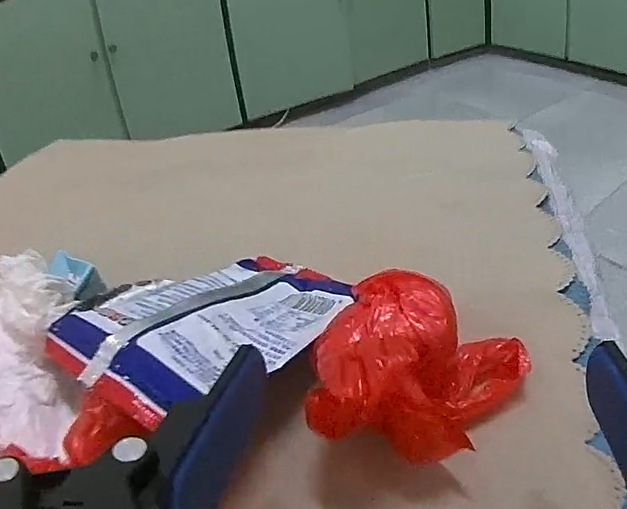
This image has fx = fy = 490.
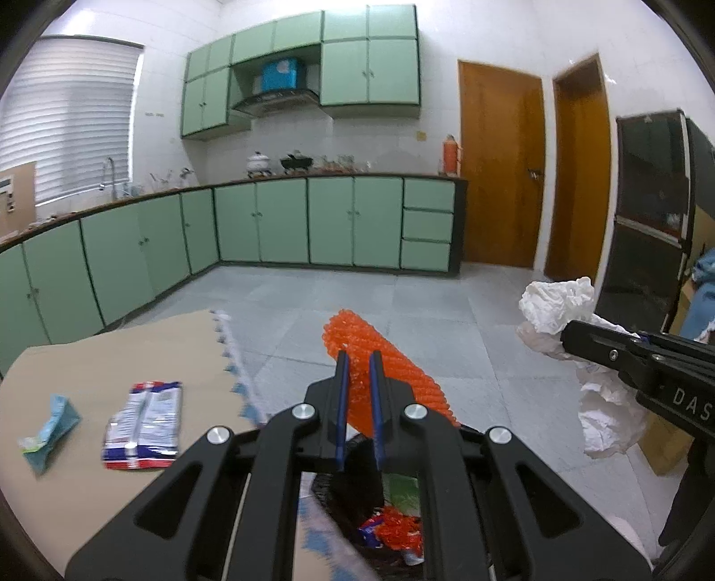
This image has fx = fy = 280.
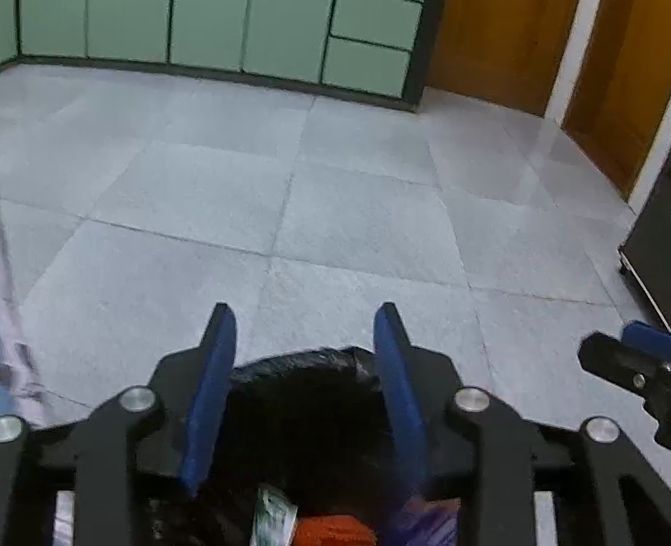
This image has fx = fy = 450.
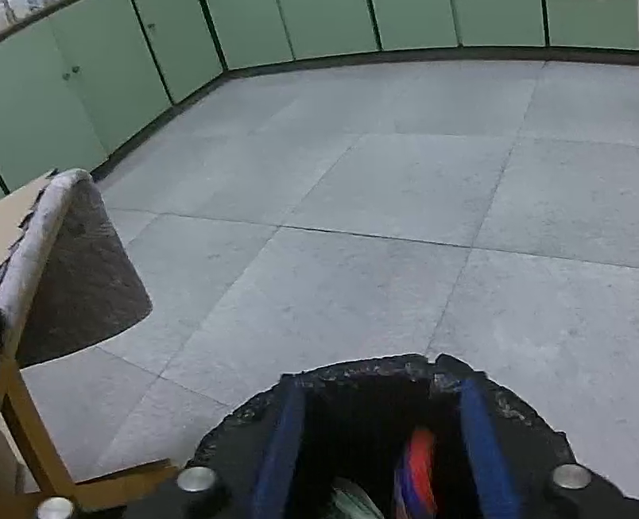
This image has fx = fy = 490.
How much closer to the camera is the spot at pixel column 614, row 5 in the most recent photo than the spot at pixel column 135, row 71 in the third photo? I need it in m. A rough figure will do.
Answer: 0.48 metres.
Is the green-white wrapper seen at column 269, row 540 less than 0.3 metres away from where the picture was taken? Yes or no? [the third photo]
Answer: No.
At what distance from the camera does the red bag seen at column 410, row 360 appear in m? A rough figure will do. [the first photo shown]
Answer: ~0.15 metres.
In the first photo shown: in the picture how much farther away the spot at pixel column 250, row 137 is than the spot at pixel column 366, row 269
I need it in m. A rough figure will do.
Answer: ~0.17 metres.
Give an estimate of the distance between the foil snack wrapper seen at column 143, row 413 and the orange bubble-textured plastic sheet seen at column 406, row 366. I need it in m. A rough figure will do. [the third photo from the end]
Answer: ~0.28 metres.
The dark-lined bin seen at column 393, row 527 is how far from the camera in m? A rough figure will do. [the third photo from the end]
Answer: ~0.38 metres.
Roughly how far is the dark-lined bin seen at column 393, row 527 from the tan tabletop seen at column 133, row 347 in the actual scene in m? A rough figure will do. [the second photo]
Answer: ~0.55 metres.
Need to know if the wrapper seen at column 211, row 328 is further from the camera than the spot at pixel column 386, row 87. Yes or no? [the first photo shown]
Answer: No.
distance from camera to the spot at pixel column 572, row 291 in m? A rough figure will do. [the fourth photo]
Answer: ~0.80 metres.
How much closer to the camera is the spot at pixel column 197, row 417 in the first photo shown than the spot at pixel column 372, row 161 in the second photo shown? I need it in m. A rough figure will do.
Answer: 2.24 metres.
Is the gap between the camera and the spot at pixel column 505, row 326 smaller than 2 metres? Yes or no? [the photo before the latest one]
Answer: Yes.
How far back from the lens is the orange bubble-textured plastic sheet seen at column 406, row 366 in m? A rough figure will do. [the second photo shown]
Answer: ~0.13 metres.
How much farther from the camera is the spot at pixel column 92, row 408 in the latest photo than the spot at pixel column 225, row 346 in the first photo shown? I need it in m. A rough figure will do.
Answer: 0.75 metres.
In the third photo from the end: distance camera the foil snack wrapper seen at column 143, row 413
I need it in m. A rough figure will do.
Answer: ~0.20 metres.
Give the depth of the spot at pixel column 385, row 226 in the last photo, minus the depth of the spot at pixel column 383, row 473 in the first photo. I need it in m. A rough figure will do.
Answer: 0.96 metres.
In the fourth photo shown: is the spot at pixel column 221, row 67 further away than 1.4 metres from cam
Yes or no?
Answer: Yes.
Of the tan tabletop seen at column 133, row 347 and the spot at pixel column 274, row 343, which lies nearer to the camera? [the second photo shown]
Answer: The tan tabletop seen at column 133, row 347.
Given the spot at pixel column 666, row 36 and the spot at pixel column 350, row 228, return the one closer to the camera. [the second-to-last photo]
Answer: The spot at pixel column 350, row 228.
